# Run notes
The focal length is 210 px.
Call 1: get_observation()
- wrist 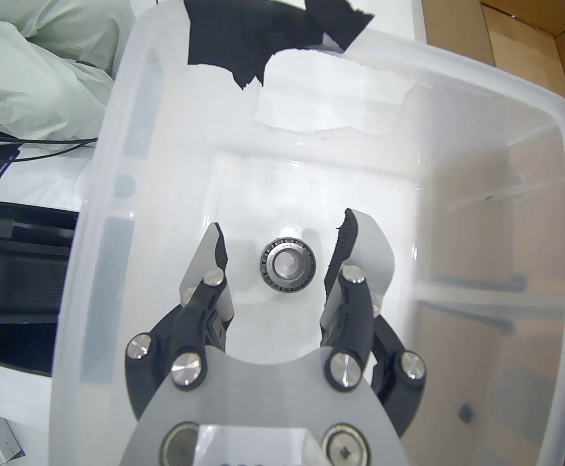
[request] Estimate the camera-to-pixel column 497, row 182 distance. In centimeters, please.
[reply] About 10.9 centimeters from the camera.
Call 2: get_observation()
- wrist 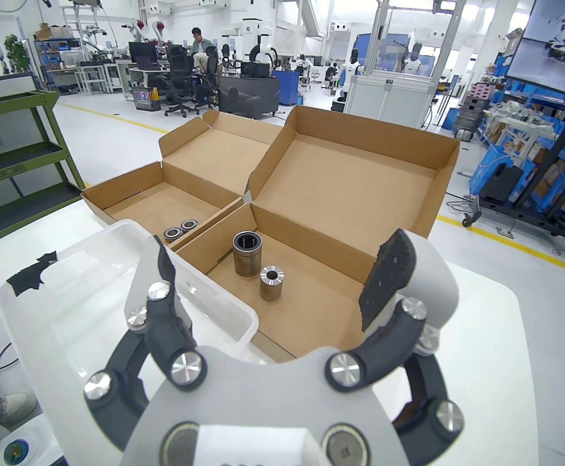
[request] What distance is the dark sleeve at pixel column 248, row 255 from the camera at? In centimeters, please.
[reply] I'd estimate 35.6 centimeters.
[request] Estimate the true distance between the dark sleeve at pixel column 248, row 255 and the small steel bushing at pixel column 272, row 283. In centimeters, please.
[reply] About 6.3 centimeters, straight-line.
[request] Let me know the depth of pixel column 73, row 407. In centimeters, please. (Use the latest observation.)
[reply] 23.2 centimeters.
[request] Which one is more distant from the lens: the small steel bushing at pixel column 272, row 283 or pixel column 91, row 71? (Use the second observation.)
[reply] Pixel column 91, row 71 is farther.
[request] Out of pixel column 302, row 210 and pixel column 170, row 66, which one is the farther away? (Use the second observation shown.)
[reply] I think pixel column 170, row 66.
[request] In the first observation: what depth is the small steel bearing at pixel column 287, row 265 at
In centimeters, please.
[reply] Approximately 15.2 centimeters.
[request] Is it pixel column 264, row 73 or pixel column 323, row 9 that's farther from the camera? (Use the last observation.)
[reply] Pixel column 323, row 9 is further away.
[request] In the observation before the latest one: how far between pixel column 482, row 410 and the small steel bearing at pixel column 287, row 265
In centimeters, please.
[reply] roughly 13.5 centimeters
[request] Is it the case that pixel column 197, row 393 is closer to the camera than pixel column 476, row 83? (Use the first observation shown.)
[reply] yes
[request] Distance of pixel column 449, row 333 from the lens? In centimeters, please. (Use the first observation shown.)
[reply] The camera is 12.7 centimeters from pixel column 449, row 333.
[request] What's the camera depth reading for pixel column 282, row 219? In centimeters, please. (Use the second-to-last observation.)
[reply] I'd estimate 16.1 centimeters.
